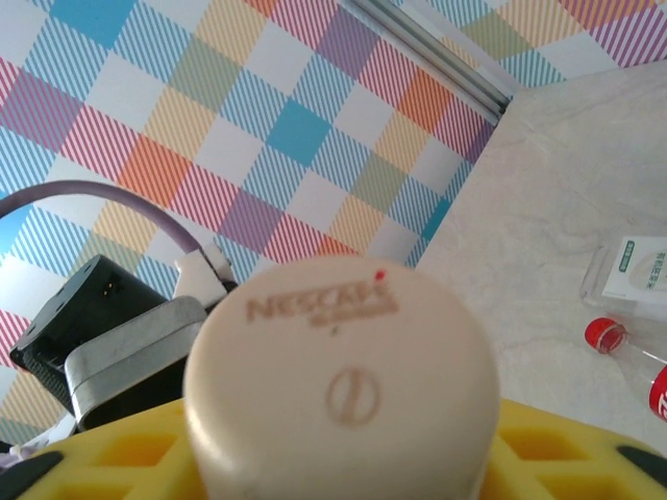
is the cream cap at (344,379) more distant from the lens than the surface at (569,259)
no
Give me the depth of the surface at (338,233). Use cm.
around 75.8 centimetres
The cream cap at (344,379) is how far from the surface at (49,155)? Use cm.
around 70.0 centimetres
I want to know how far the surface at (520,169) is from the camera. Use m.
around 0.618 metres
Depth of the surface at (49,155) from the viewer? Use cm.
around 59.7 centimetres
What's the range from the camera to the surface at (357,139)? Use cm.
around 73.2 centimetres
